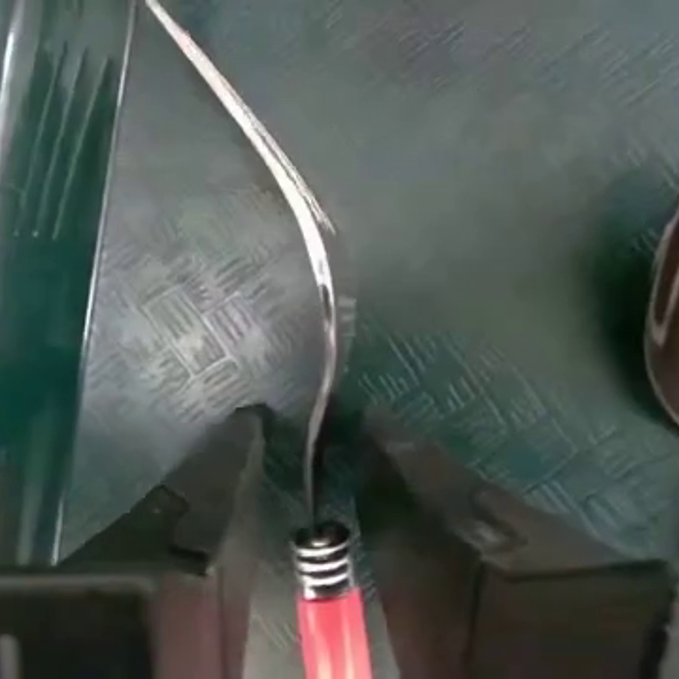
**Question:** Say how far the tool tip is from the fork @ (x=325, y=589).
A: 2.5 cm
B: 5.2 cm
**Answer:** A

